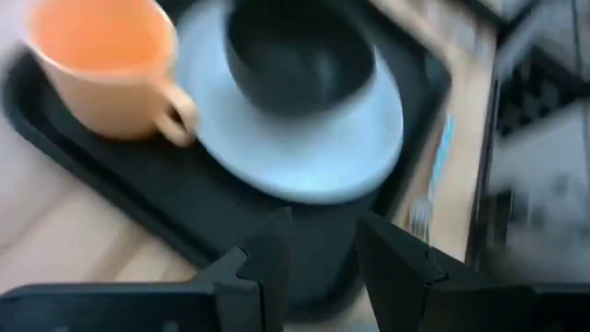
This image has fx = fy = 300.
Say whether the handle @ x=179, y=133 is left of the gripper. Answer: yep
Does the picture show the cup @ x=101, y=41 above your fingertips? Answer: Yep.
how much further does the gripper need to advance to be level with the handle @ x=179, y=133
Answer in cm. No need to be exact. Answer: 15 cm ahead.
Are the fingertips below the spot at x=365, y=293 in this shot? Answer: Nope.
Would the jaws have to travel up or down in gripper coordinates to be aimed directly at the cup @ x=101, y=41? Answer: It's up in the gripper's frame.
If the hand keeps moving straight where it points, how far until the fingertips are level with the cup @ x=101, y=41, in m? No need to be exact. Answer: Approximately 0.16 m.
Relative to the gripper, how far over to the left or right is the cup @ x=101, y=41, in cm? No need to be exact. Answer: That's 17 cm to the left.
